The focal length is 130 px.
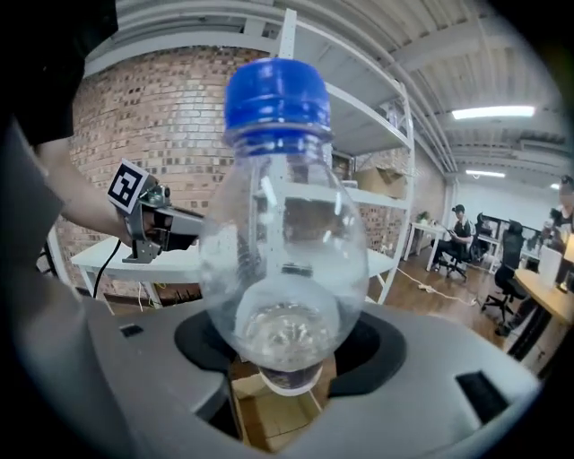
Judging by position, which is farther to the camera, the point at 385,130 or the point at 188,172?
the point at 188,172

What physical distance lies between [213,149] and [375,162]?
168.5 centimetres

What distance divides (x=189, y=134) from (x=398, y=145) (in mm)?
1450

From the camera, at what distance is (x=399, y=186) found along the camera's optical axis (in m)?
0.60

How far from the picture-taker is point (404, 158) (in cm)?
158.2

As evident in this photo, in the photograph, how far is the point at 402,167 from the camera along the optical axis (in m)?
1.60

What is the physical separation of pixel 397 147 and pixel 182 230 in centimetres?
122.3

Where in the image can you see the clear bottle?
(282, 224)

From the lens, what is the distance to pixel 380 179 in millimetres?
591

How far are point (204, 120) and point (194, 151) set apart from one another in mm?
241

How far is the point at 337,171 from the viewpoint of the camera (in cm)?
120.0

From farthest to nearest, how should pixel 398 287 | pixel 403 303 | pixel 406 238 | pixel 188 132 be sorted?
pixel 406 238 → pixel 398 287 → pixel 403 303 → pixel 188 132

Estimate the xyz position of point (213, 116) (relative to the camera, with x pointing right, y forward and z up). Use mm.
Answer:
(-534, 742, 809)

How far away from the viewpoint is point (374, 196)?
1.854 feet

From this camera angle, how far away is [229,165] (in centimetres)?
87.7

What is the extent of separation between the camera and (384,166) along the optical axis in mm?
1435

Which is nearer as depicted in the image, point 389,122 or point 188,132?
point 389,122

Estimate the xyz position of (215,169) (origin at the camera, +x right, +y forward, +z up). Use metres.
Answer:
(-0.510, 0.852, 0.410)
